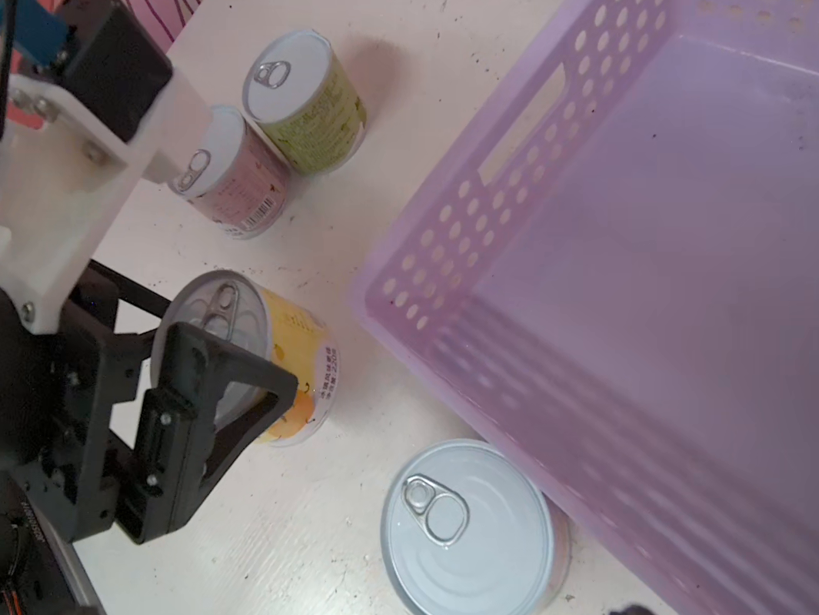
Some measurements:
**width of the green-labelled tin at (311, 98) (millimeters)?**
75 mm

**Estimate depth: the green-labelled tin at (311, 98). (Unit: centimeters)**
35.8 cm

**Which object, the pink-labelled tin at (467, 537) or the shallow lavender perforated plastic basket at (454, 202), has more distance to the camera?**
The shallow lavender perforated plastic basket

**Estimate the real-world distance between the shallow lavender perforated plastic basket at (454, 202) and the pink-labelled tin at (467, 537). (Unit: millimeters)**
153 mm

